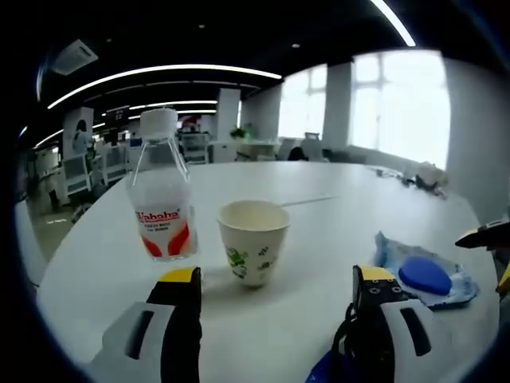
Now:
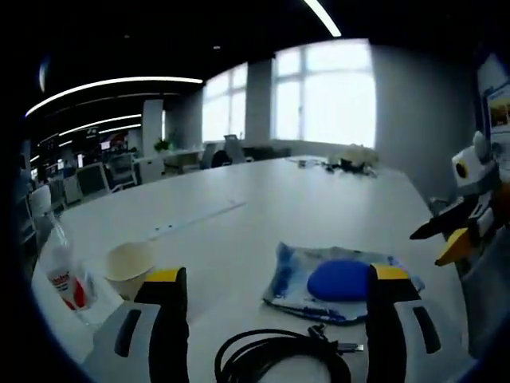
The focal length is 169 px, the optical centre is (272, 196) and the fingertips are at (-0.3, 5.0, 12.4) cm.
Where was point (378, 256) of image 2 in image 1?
[448, 262]
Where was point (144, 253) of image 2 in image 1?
[276, 211]
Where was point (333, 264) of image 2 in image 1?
[417, 260]
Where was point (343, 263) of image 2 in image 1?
[424, 261]
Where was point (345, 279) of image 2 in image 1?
[427, 273]
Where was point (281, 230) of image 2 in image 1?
[364, 228]
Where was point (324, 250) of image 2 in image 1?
[410, 247]
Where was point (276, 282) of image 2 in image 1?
[376, 263]
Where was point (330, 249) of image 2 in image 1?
[414, 247]
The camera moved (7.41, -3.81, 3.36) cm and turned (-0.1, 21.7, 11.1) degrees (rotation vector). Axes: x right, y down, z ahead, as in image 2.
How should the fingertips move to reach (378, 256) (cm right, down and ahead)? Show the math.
In image 1: (448, 262)
Lens distortion: significant, but it mostly cancels in the depth
Corrected for the turn = (448, 262) rotated by (0.1, -21.7, -11.1) degrees = (355, 224)
Parallax in y = 224 - 256 = -32 px
Pixels from centre = 224 - 196 = 28 px
Depth = (focal length * move down - pixels from centre * move ahead) / parallax = (169 * (-3.81) - 28 * 3.36) / (-32) = (-643.89 - 94.08) / (-32) = -737.97 / (-32) = 23.1 cm
Right of the camera ≈ 17.9 cm
Down from the camera ≈ 10.1 cm
From the fingertips = (right, down, depth) - fingertips = (17.9, 10.1, 23.1) - (-0.3, 5.0, 12.4) = (18.2, 5.1, 10.7) cm
Between the fingers? no
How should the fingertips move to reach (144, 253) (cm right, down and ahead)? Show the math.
In image 1: (276, 211)
Lens distortion: too large to triangulate
Depth ≈ 13.5 cm
Right of the camera ≈ -13.6 cm
Down from the camera ≈ 6.0 cm
From the fingertips = (right, down, depth) - fingertips = (-13.6, 6.0, 13.5) - (-0.3, 5.0, 12.4) = (-13.3, 1.0, 1.1) cm
Between the fingers? no
